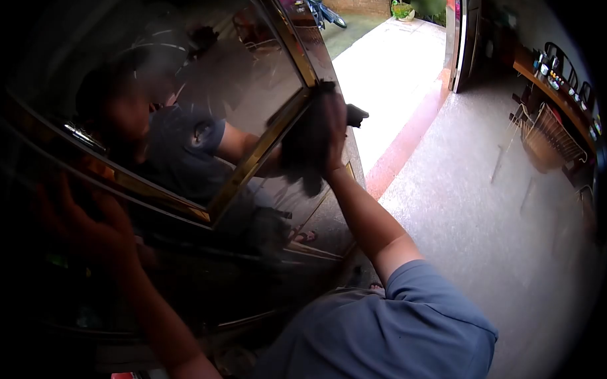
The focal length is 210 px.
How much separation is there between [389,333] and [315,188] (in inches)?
11.69

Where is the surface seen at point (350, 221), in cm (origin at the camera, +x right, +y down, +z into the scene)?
(10.0, 6.7, 42.3)

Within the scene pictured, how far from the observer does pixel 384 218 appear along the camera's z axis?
1.242 feet

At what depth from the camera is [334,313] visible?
29.5 centimetres

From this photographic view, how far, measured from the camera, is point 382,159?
1.487 m

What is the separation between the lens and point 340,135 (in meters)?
0.397

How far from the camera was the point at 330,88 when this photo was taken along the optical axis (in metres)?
0.351

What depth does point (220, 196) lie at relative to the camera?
31.3cm

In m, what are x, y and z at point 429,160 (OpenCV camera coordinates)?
(0.934, -0.217, 1.297)

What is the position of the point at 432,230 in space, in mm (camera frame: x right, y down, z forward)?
(879, 271, 1170)

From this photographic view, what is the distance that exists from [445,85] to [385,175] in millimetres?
1125

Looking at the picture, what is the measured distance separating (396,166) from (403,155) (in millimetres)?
109

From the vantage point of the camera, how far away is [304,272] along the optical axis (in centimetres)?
109.0

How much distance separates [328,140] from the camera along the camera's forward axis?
376mm

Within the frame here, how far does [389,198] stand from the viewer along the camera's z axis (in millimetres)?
1397
